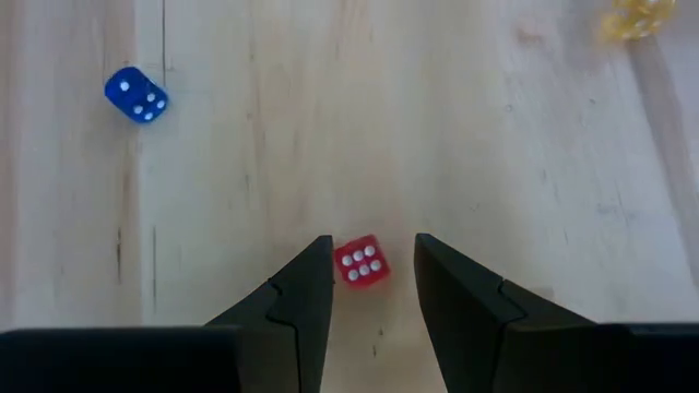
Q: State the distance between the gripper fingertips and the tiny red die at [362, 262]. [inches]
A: About 0.4 in straight-line.
